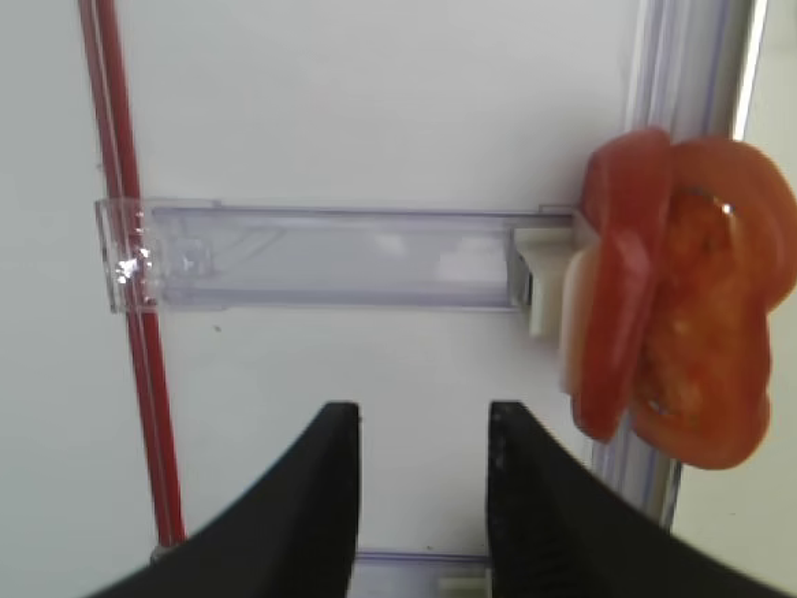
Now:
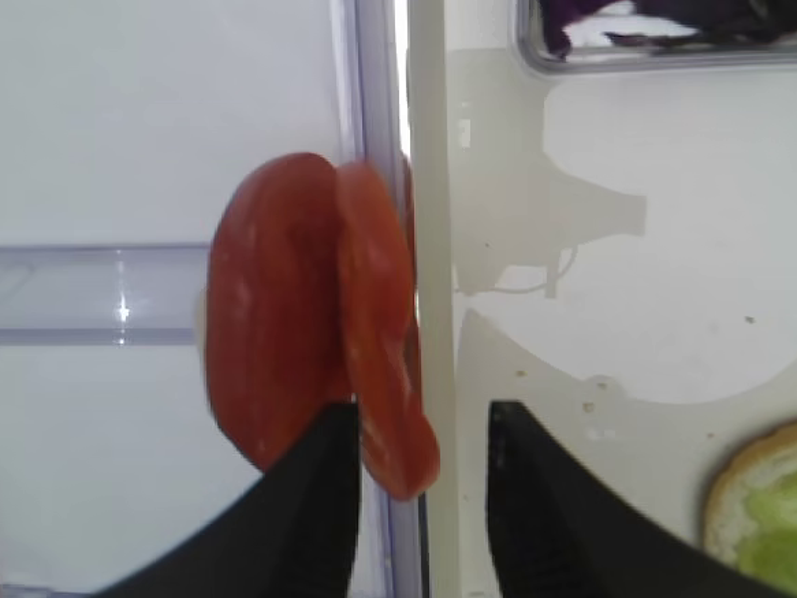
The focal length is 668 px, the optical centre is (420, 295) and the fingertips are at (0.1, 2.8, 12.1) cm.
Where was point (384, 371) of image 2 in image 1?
[752, 342]
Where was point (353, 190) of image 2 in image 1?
[747, 167]
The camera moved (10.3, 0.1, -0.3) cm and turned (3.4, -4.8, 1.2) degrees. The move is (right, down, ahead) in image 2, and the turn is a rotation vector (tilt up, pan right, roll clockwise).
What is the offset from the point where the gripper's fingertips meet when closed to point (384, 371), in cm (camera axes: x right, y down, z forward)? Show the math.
In image 1: (752, 342)
Lens distortion: small
With the camera's turn undone = (752, 342) rotated by (-3.4, 4.8, -1.2) degrees = (829, 377)
Parallax in x = 829 - 384 = 445 px
Pixels from centre = 829 - 420 = 409 px
Depth = (focal length * move right - pixels from centre * move ahead) / parallax = (668 * 10.3 - 409 * (-0.3)) / 445 = (6880.4 - (-122.7)) / 445 = 7003.1 / 445 = 15.7 cm
Right of the camera = (x - centre x) * depth / focal length = (384 - 420) * 15.7 / 668 = -0.8 cm
Down from the camera = (y - centre y) * depth / focal length = (371 - 295) * 15.7 / 668 = 1.8 cm
Offset = (right, down, depth) - fingertips = (-0.8, 1.8, 15.7) - (0.1, 2.8, 12.1) = (-0.9, -1.0, 3.6) cm
If I closed now, would that point be between the fingertips? no
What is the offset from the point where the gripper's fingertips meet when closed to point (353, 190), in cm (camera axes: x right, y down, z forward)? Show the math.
In image 1: (747, 167)
Lens distortion: small
With the camera's turn undone = (747, 167) rotated by (-3.4, 4.8, -1.2) degrees = (813, 195)
Parallax in x = 813 - 353 = 460 px
Pixels from centre = 813 - 420 = 393 px
Depth = (focal length * move right - pixels from centre * move ahead) / parallax = (668 * 10.3 - 393 * (-0.3)) / 460 = (6880.4 - (-117.9)) / 460 = 6998.3 / 460 = 15.2 cm
Right of the camera = (x - centre x) * depth / focal length = (353 - 420) * 15.2 / 668 = -1.5 cm
Down from the camera = (y - centre y) * depth / focal length = (190 - 295) * 15.2 / 668 = -2.4 cm
Offset = (right, down, depth) - fingertips = (-1.5, -2.4, 15.2) - (0.1, 2.8, 12.1) = (-1.6, -5.2, 3.1) cm
If I closed now, would that point be between the fingertips? no
